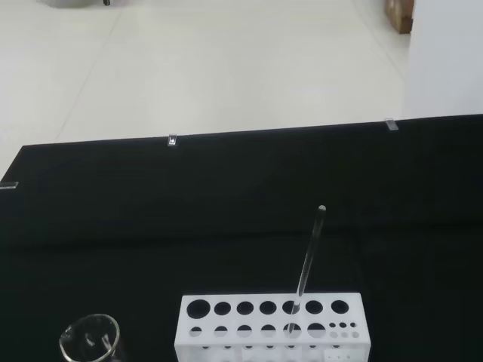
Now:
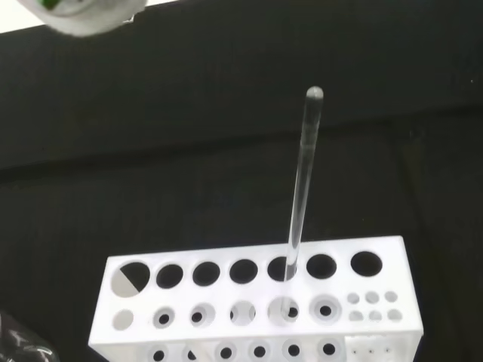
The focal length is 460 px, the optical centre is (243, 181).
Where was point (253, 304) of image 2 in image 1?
[273, 326]
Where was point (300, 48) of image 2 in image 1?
[295, 174]
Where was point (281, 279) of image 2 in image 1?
[290, 312]
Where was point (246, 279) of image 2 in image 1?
[269, 312]
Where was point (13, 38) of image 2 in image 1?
[82, 145]
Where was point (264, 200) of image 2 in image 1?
[272, 273]
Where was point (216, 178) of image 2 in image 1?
[239, 256]
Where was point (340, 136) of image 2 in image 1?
[322, 235]
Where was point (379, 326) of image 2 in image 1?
[347, 340]
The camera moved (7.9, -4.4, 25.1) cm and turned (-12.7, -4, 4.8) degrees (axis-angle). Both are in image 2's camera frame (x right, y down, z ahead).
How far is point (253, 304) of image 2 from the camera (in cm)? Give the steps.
In image 1: (273, 326)
Lens distortion: small
Corrected for the turn = (273, 326) rotated by (12.7, 4, -4.8) degrees = (311, 216)
Shift in y = 216 - 304 = -88 px
Pixels from centre = 216 - 181 = 35 px
Depth = (focal length * move down - pixels from centre * move ahead) / shift = (460 * (-4.4) - 35 * 25.1) / (-88) = (-2024 - 878.5) / (-88) = -2902.5 / (-88) = 33.0 cm
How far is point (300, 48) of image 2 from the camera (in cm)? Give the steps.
In image 1: (295, 174)
Lens distortion: small
Corrected for the turn = (295, 174) rotated by (12.7, 4, -4.8) degrees = (325, 63)
Shift in x = 325 - 300 = 25 px
Pixels from centre = 325 - 243 = 82 px
Depth = (focal length * move right - pixels from centre * move ahead) / shift = (460 * 7.9 - 82 * 25.1) / 25 = (3634 - 2058.2) / 25 = 1575.8 / 25 = 63.0 cm
